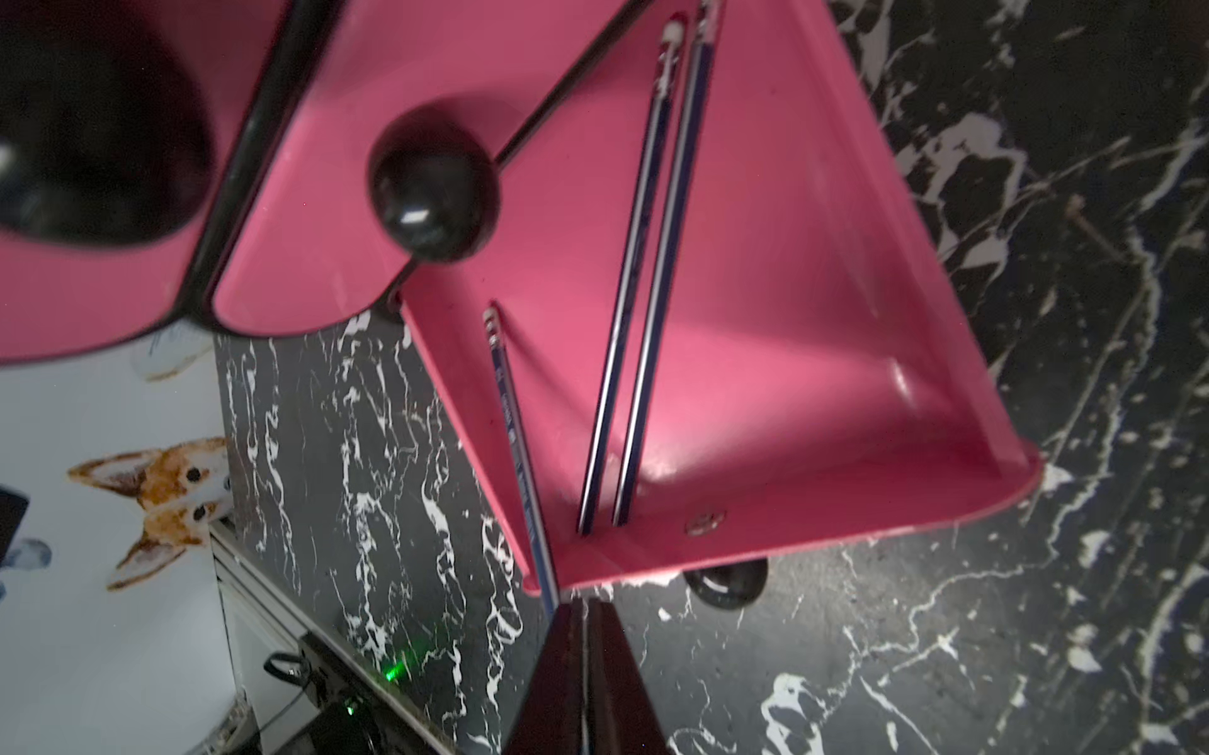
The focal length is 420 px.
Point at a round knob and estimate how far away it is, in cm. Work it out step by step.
Location: (434, 184)
Opposite edges: (391, 237), (475, 141)
Apparent span = sqrt((475 - 391)^2 + (237 - 141)^2) = 128 px
Actual span: about 2.7 cm
Depth = focal length * actual span / apparent span = 420 * 2.7 / 128 = 8.9 cm
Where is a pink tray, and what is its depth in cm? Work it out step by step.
Location: (828, 426)
Opposite edges: (458, 431), (916, 214)
Apparent span = sqrt((916 - 458)^2 + (431 - 214)^2) = 507 px
Actual span: about 16.9 cm
Depth = focal length * actual span / apparent span = 420 * 16.9 / 507 = 14.0 cm
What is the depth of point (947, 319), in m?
0.097
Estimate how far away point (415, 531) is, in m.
0.292
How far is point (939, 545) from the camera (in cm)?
14.0
